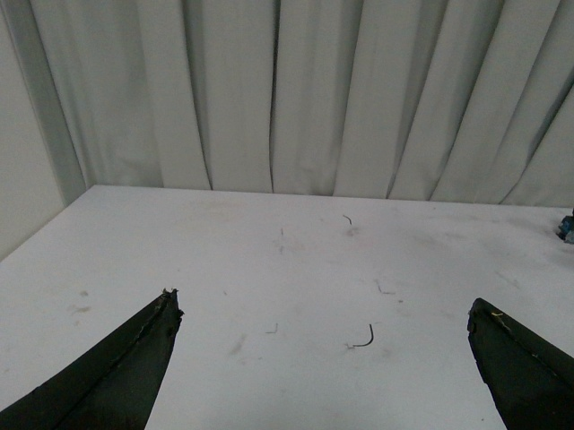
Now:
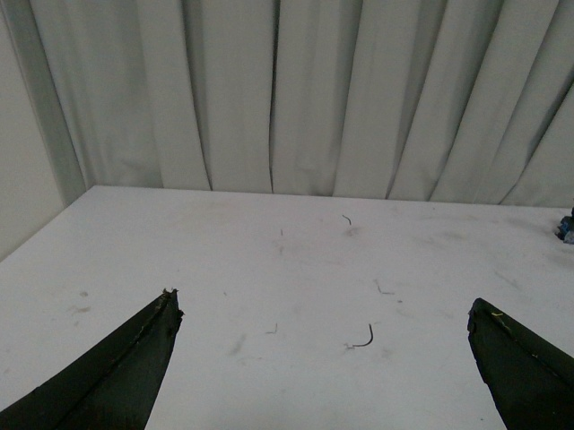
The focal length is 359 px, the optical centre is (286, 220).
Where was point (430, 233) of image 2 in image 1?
[430, 233]
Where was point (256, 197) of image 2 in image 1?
[257, 197]
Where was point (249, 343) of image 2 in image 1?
[250, 343]
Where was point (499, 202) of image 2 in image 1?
[499, 202]
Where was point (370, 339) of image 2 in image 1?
[371, 339]
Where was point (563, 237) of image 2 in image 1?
[564, 237]
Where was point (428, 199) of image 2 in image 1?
[428, 198]
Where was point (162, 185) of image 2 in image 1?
[162, 185]
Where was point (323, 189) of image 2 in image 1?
[323, 189]
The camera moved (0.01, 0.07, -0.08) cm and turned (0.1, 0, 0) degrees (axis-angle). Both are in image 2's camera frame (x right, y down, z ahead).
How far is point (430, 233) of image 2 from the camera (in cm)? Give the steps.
Match in image 1: (430, 233)
Lens distortion: small
With the camera's turn undone = (430, 233) rotated by (-0.1, 0, 0) degrees = (430, 234)
Disparity in y = 234 - 233 = 1 px, too small to triangulate
Estimated depth ≈ 60.4 cm
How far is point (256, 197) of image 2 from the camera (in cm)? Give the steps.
Match in image 1: (257, 197)
Lens distortion: small
With the camera's turn undone = (257, 197) rotated by (-0.1, 0, 0) degrees = (257, 198)
Disparity in x = 257 - 256 = 1 px, too small to triangulate
Estimated depth ≈ 68.9 cm
